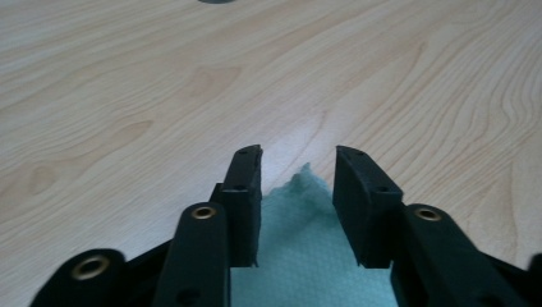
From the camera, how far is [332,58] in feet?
0.652

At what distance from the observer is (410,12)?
0.238 m

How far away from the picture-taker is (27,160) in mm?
140

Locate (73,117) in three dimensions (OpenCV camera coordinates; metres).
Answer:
(-0.112, -0.021, 0.156)

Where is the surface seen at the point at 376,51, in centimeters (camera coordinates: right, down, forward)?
(7.9, -7.6, 20.7)

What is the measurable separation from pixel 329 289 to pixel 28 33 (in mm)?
244

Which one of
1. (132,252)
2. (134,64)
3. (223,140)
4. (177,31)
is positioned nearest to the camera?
(132,252)

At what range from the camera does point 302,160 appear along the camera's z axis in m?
0.153

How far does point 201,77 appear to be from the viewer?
179 millimetres

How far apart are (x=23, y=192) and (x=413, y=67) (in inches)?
9.71

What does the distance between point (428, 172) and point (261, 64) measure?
12.4cm

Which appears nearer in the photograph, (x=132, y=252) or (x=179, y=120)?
(x=132, y=252)

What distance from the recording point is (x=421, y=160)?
16.0cm

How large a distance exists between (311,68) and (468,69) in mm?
120

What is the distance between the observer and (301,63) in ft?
0.635

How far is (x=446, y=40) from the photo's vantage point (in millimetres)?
221
